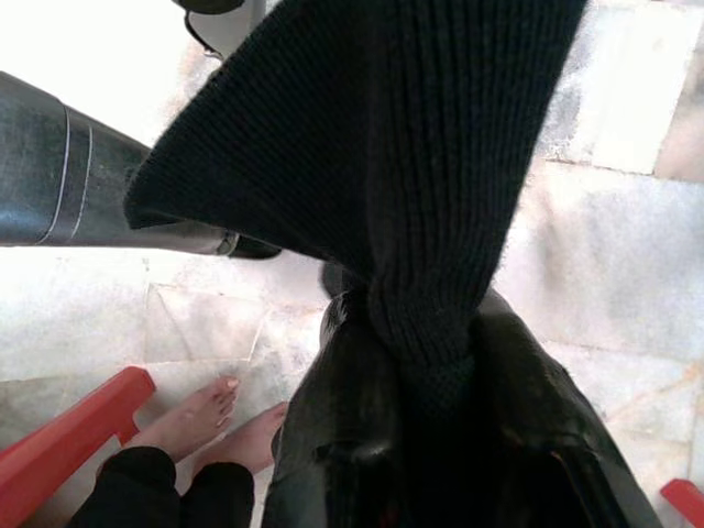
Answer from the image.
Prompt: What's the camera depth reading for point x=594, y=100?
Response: approx. 27.9 inches

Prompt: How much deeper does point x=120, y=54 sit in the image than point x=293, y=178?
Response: approx. 22.7 inches

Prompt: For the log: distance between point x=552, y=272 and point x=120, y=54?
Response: approx. 29.5 inches

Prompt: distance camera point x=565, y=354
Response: approx. 29.7 inches

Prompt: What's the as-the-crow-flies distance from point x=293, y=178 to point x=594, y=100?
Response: approx. 31.0 inches

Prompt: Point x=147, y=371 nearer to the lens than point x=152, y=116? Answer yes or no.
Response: no

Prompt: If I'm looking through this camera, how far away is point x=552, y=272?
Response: approx. 29.0 inches

